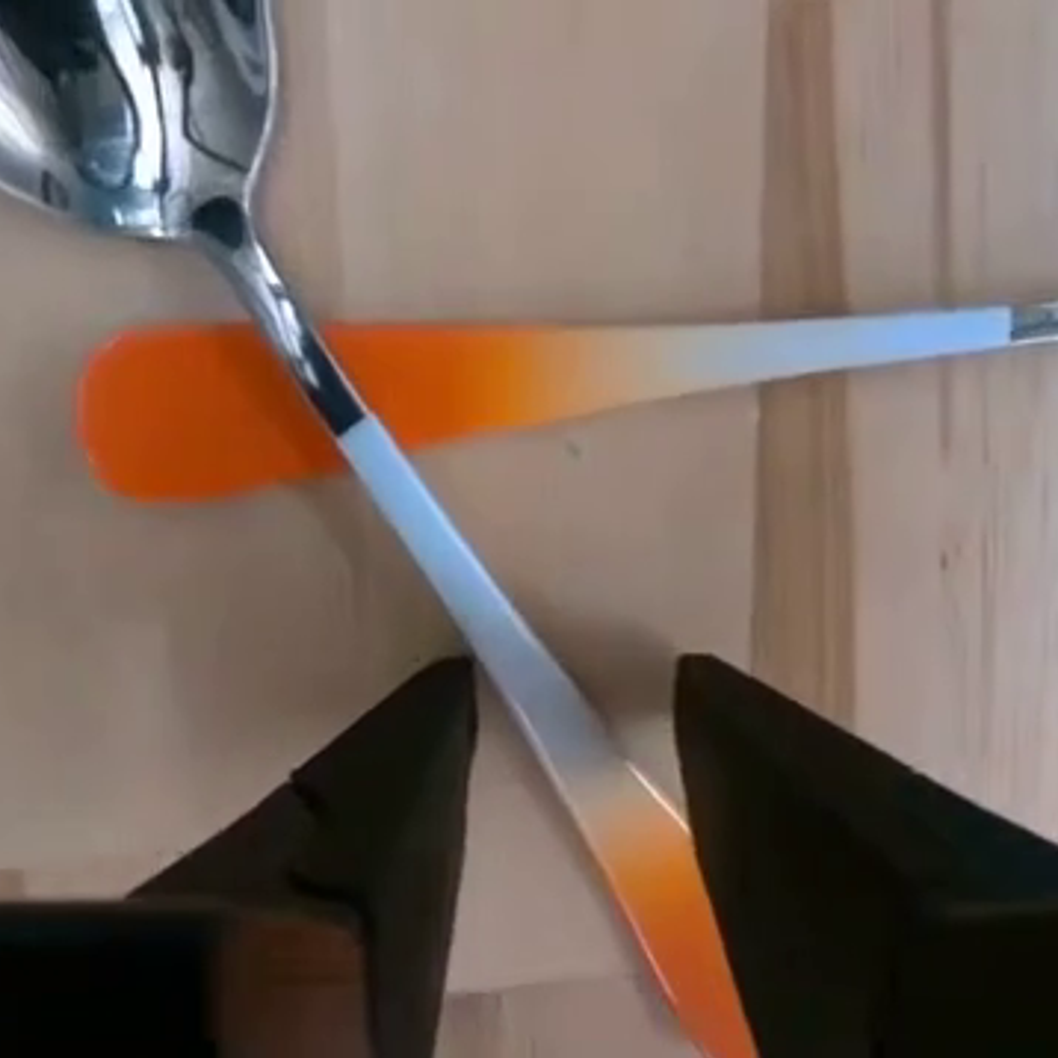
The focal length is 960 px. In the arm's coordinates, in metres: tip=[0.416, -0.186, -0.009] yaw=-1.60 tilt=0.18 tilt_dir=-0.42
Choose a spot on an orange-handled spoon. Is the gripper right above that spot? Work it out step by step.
Orange-handled spoon: at (459, 574)
Going straight down, the gripper lands at: (578, 695)
Offset right in the image ≈ -0.013 m
Offset up in the image ≈ 0.015 m
Image right, in the arm's axes = (cos(yaw), sin(yaw)) = (cos(-1.60), sin(-1.60)) = (-0.029, -1.000)
Image up, in the arm's axes = (-sin(yaw), cos(yaw)) = (1.000, -0.029)
Move = offset right × image right + offset up × image up = -0.013 × (-0.029, -1.000) + 0.015 × (1.000, -0.029) = (0.015, 0.013) m
Goal = tip + move = (0.416, -0.186) + (0.015, 0.013) = (0.431, -0.173) m
Length of the move = √(0.015² + 0.013²) = 0.01985 m
Lined up (within 0.02 m)? 0.01985 < 0.02, so yes
